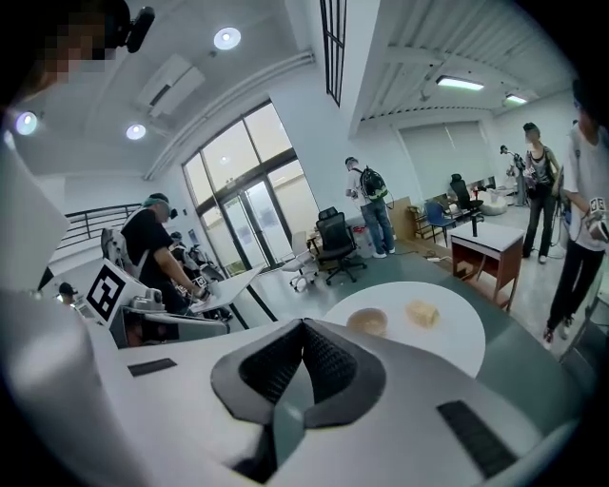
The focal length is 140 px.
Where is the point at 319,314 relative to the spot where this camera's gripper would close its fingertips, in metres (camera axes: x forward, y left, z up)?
(1.446, -0.173, -0.718)

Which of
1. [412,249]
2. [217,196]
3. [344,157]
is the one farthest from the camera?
[217,196]

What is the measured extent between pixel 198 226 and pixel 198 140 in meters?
2.564

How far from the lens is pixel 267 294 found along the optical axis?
2.572m

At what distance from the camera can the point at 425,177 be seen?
2.570m

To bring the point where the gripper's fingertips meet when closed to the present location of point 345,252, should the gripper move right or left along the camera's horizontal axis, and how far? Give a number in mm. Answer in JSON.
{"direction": "right", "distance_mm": 553}

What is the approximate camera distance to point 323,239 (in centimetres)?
235.4

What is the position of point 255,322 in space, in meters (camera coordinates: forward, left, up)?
(1.814, 0.689, -1.061)

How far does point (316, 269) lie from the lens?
8.946 ft

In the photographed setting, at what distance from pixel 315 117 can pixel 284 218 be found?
2508 mm

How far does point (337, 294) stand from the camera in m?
1.779

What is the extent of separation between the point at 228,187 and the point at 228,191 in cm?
10.2

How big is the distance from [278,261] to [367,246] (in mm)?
2347

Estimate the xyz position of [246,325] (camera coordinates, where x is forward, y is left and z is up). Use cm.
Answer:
(100.4, 45.6, -62.0)

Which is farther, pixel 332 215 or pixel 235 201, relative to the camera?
pixel 235 201

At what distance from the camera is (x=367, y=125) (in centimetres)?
245.1

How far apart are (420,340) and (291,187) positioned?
11.569ft

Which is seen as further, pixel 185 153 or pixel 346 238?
pixel 185 153

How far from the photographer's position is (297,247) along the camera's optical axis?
2.533 meters

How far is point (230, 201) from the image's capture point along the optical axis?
3.559 meters

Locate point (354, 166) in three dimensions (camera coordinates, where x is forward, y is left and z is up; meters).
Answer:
(1.961, -0.761, 1.231)

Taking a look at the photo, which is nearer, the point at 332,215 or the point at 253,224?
the point at 332,215

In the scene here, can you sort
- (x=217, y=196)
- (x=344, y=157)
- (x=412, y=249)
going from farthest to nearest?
(x=217, y=196) > (x=344, y=157) > (x=412, y=249)

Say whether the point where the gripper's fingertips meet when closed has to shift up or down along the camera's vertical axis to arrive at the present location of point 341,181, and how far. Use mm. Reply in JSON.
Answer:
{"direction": "up", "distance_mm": 1466}

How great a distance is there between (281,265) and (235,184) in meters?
2.513

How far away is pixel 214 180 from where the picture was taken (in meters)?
3.476

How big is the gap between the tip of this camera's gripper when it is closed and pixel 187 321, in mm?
134
